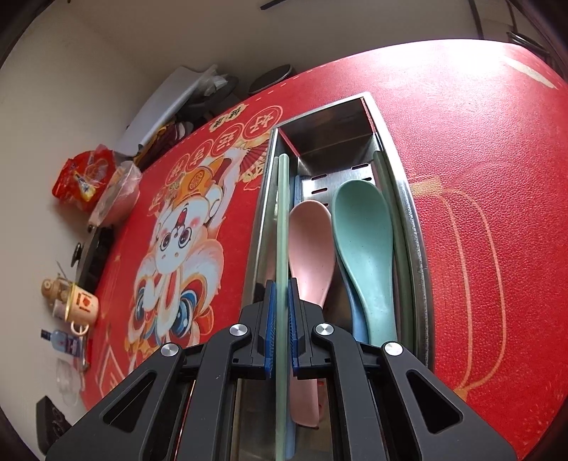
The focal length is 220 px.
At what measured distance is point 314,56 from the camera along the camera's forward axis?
77.4 cm

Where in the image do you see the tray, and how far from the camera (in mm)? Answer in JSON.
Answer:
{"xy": [414, 227], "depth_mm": 85}

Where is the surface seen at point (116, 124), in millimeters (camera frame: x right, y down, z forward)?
(-786, -536, 731)

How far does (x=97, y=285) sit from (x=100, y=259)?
0.244ft

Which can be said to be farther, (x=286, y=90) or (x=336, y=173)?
(x=286, y=90)

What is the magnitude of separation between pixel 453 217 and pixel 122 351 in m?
0.431

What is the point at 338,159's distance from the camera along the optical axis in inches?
7.18

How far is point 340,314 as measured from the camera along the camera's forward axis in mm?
116

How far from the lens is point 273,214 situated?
0.149 metres

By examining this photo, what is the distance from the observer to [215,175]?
0.958 ft

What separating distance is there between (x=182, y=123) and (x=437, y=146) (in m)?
0.934

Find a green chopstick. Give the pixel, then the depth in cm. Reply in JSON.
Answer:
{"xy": [282, 227], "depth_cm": 12.4}

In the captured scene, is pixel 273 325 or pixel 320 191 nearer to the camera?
pixel 273 325

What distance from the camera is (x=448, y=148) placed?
0.126m

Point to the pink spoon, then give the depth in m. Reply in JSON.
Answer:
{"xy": [311, 255], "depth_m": 0.138}

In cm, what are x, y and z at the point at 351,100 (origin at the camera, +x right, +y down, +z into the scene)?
(5.9, -11.2, 14.9)

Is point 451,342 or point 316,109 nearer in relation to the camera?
point 451,342

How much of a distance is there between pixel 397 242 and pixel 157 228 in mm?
348

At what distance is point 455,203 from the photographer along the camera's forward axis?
11.1 centimetres

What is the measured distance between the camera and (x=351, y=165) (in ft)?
0.563
